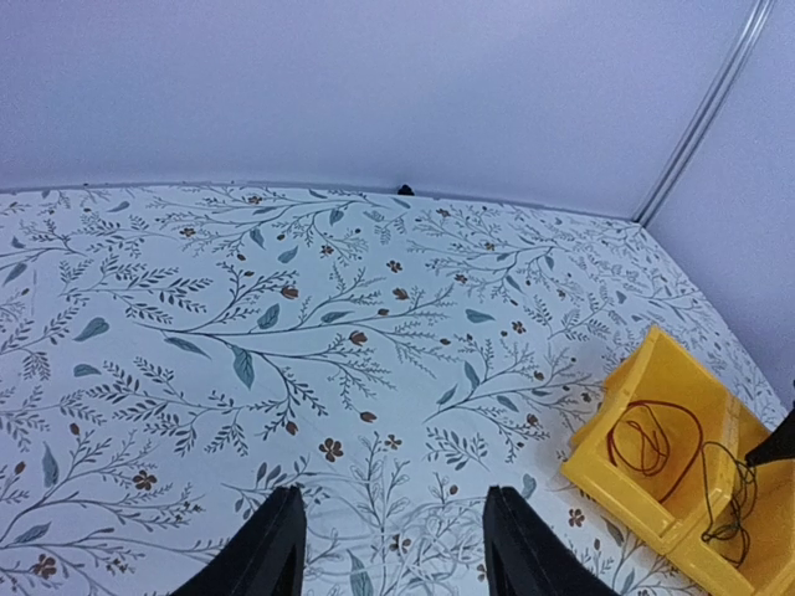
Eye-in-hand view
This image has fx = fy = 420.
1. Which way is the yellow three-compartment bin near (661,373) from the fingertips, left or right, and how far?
right by 26.4 cm
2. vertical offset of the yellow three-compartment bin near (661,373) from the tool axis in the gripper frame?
down by 13.9 cm
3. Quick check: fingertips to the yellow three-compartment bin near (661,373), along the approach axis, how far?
about 22.7 cm
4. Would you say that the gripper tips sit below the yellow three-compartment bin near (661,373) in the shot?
yes
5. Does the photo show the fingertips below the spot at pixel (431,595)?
no
